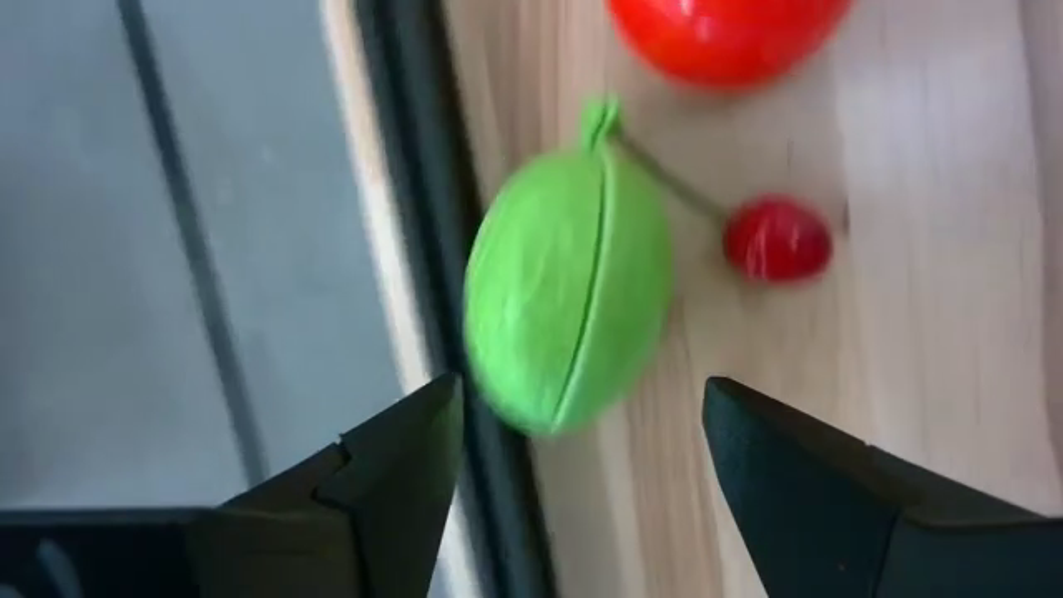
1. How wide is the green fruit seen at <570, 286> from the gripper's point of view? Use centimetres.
4.8 centimetres
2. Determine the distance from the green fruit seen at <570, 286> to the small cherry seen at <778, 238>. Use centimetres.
5.1 centimetres
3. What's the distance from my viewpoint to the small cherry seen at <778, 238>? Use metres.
0.124 metres
